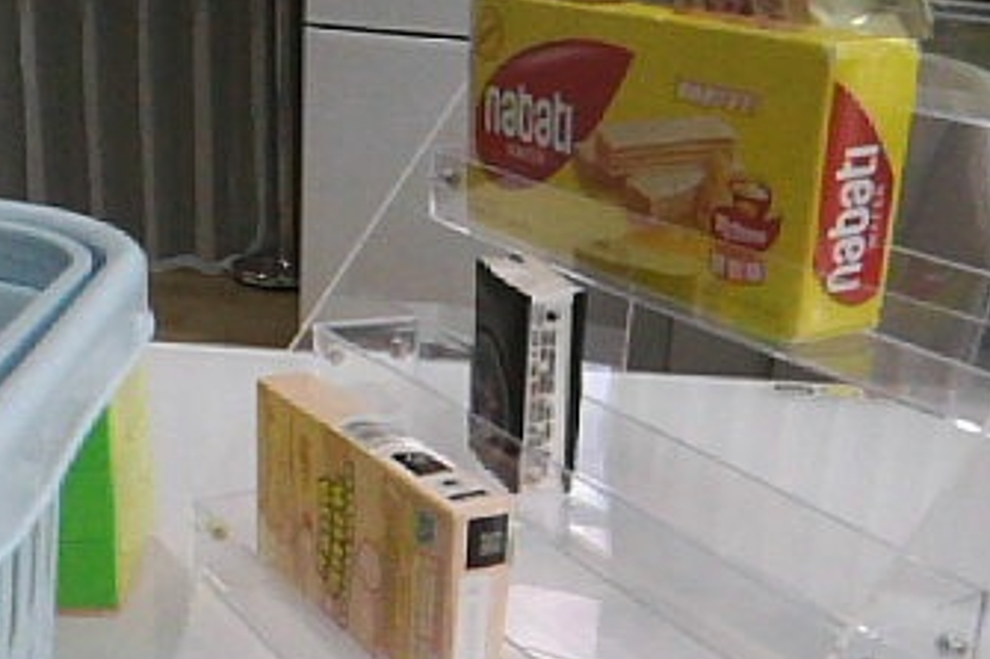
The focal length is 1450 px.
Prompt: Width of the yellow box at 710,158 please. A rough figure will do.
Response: 0.09 m

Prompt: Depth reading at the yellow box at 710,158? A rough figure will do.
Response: 0.47 m

